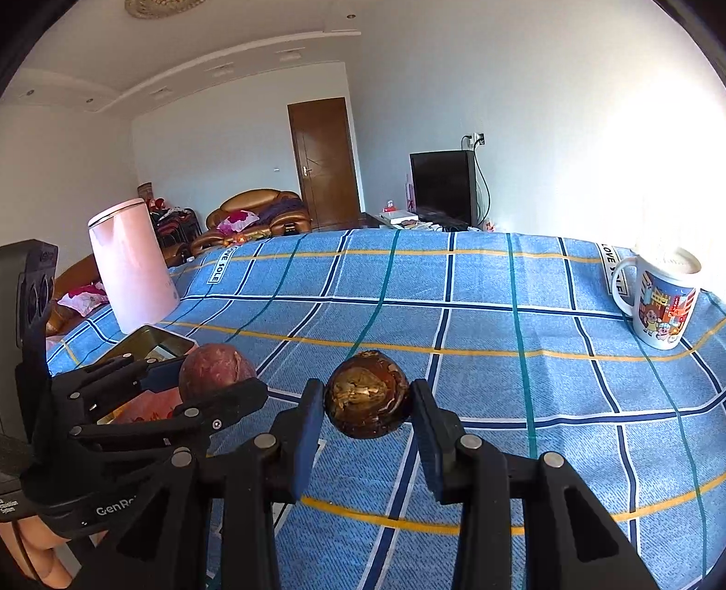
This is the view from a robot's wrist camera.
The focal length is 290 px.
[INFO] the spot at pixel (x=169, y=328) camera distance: 36 cm.
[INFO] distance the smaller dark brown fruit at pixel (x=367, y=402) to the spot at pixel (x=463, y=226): 161 cm.
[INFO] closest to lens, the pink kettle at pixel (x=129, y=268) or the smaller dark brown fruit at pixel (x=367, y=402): The smaller dark brown fruit.
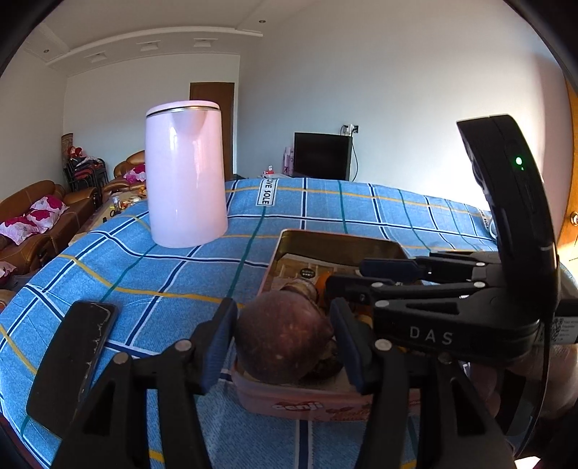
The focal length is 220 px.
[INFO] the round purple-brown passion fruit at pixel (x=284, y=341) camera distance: 9 cm.
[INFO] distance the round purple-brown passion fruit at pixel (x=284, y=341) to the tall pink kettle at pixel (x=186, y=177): 27 cm.
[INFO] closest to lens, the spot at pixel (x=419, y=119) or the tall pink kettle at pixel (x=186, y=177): The tall pink kettle at pixel (x=186, y=177).
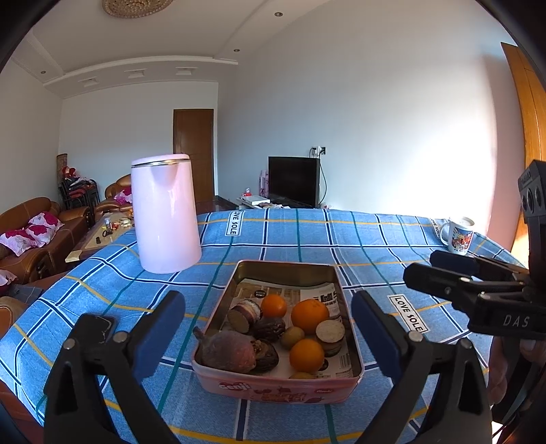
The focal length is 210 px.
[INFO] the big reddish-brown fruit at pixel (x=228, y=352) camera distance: 15 cm.
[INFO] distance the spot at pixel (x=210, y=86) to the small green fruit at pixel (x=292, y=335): 487 cm.
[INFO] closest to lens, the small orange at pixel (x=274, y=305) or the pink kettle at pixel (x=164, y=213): The small orange.
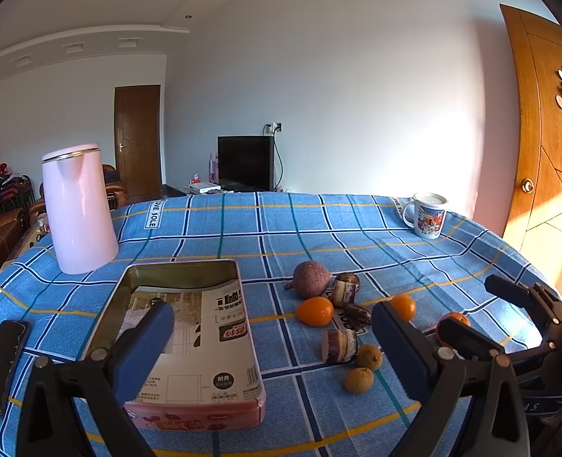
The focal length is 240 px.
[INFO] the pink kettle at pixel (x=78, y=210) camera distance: 28 cm.
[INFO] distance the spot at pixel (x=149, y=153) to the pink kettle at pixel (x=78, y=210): 430 cm.
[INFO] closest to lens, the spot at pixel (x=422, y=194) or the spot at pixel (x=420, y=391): The spot at pixel (x=420, y=391).
